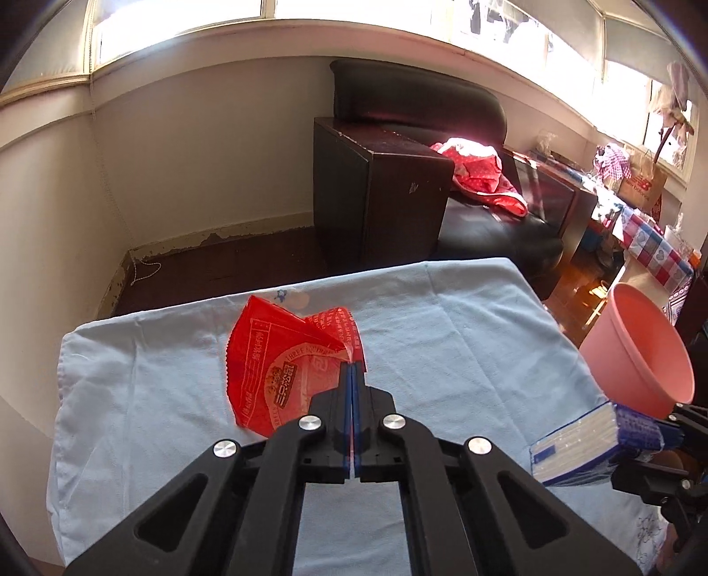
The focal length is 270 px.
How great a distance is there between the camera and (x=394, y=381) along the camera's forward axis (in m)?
0.198

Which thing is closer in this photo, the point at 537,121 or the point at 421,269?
the point at 421,269

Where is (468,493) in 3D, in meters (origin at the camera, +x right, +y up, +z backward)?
(0.031, -0.051, -0.054)

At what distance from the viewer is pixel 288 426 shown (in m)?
0.076

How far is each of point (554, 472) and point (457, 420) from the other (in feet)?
0.324

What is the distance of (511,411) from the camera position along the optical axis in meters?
0.178

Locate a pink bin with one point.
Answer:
(637, 354)

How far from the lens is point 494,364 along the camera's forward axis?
0.210 meters

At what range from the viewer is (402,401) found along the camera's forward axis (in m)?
0.186

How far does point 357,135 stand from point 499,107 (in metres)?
0.879

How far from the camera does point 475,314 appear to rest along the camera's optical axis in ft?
0.819

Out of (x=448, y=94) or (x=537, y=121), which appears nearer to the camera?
(x=448, y=94)

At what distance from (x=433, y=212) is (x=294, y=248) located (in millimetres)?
760

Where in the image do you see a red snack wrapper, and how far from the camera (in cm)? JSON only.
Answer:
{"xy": [278, 372], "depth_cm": 14.1}

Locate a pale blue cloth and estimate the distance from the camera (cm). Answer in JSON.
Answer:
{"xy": [464, 336], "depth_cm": 23.1}

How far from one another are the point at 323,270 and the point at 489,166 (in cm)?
74.5

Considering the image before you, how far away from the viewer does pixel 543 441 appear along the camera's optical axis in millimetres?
156

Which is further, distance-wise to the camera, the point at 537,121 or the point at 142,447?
the point at 537,121

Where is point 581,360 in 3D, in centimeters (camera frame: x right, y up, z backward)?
(23.1, -6.0, -19.7)

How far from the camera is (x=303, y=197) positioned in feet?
3.894
